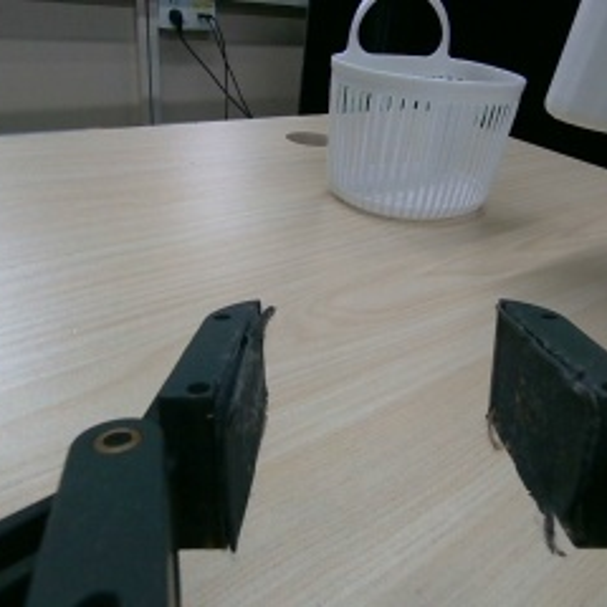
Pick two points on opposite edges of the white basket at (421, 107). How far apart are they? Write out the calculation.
Actual span ≈ 12.5 cm
Opposite edges: (330, 110), (514, 110)
Apparent span = 514 - 330 = 184 px
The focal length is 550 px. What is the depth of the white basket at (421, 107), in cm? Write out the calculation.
Depth = focal length · actual span / apparent span = 550 · 12.5 / 184 = 37.4 cm
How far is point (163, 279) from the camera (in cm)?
28.2
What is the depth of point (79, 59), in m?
1.428
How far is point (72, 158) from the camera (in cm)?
42.0
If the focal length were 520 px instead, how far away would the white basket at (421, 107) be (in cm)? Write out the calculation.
Depth = focal length · actual span / apparent span = 520 · 12.5 / 184 = 35.3 cm
